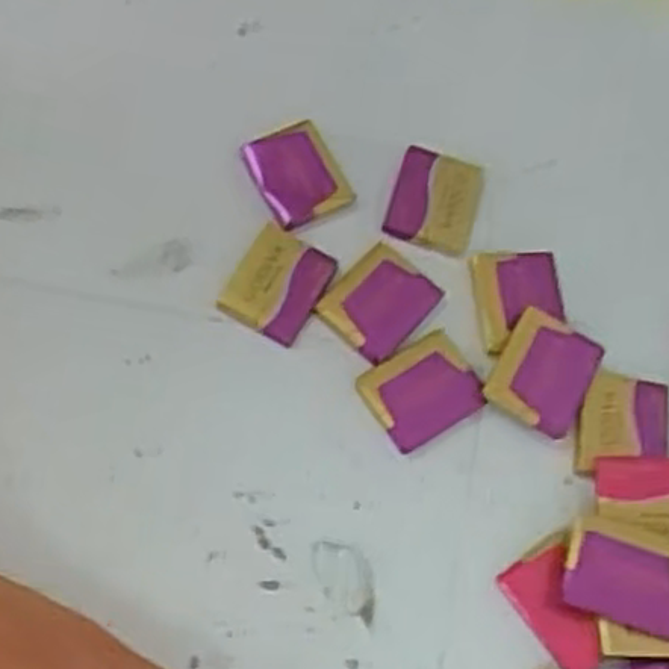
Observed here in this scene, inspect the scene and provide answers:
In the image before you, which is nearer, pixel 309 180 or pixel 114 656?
pixel 114 656

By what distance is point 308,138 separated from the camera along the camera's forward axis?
0.409 meters

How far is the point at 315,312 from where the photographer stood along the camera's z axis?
384 millimetres

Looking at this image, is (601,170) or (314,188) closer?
(314,188)

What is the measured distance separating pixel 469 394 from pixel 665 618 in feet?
0.309

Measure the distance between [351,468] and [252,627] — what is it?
64mm

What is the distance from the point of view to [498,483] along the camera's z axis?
37.3 centimetres

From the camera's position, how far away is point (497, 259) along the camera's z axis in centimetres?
40.3

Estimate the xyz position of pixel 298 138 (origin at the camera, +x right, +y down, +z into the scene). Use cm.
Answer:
(-1.5, -7.7, 40.9)

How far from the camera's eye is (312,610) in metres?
0.347

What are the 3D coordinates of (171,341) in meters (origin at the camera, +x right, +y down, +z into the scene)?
(-0.059, 0.002, 0.373)

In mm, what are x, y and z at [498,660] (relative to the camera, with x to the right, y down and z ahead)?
(52, 106, 352)

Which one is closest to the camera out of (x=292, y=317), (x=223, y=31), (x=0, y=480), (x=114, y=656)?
(x=114, y=656)

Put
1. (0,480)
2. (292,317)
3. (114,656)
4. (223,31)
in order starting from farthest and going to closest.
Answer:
(223,31) → (292,317) → (0,480) → (114,656)

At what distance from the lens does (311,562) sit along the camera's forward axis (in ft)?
1.160

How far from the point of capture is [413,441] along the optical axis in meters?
0.374

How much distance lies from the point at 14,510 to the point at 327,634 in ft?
0.365

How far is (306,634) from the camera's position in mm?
344

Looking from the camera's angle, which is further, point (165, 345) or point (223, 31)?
point (223, 31)

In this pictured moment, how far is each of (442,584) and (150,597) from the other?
0.098 metres

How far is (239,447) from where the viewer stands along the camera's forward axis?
36.2cm

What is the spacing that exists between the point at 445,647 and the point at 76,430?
143mm
